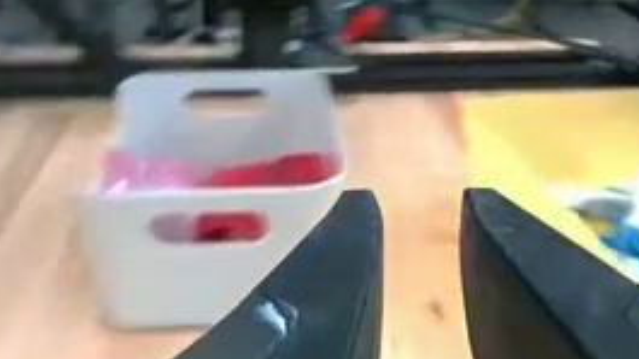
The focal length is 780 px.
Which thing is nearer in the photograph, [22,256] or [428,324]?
[428,324]

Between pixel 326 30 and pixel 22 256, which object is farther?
pixel 326 30

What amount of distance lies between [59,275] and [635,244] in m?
0.33

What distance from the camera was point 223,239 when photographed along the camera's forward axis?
39.9cm

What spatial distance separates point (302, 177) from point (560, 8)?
3.97 m

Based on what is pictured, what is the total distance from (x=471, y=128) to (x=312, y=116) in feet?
0.37

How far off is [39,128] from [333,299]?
0.65 metres

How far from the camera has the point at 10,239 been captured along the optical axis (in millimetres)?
505

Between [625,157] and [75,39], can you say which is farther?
[75,39]

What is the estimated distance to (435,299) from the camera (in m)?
0.44

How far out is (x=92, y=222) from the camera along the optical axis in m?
0.39

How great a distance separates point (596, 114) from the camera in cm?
55.8

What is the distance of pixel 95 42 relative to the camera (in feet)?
2.42

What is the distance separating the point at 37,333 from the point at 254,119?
0.706 feet

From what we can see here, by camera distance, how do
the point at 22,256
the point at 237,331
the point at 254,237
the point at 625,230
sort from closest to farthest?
the point at 237,331, the point at 254,237, the point at 625,230, the point at 22,256

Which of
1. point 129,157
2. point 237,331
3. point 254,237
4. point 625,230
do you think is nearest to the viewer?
point 237,331

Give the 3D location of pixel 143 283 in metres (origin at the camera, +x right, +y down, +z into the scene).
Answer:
(-0.087, 0.051, 0.402)

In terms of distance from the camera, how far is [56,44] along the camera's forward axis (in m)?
0.87

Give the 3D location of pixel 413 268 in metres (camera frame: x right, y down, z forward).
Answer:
(0.056, 0.052, 0.467)

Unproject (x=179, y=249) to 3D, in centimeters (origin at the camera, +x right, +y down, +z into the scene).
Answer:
(-6.8, 3.3, 39.3)

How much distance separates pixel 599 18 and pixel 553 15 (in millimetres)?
231

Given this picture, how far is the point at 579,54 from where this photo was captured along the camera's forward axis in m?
0.81

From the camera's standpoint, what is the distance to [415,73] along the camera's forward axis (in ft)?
2.51
